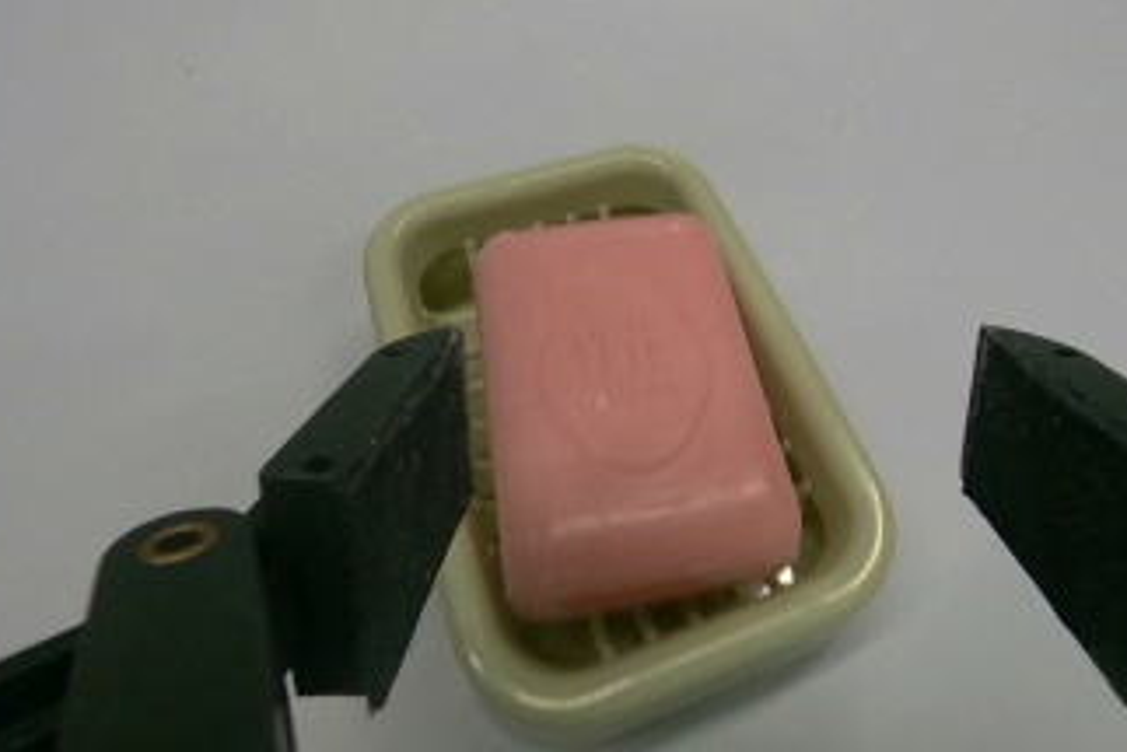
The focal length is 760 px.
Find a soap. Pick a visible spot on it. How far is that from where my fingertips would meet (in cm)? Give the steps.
Where the fingertips would meet: at (702, 383), depth ≈ 11.4 cm
Soap: at (631, 414), depth ≈ 14.3 cm
Ahead = object depth − fingertip depth = 14.3 − 11.4 = 2.9 cm
Right of the fingertips ≈ -1.1 cm
Down from the fingertips ≈ 0.8 cm
Straight-line distance = √(ahead² + right² + down²) = √(2.9² + (-1.1)² + 0.8²) = 3.2 cm
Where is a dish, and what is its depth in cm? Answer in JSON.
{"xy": [848, 491], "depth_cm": 14.8}
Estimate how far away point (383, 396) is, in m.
0.081
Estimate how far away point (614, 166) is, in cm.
19.3
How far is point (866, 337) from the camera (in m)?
0.203
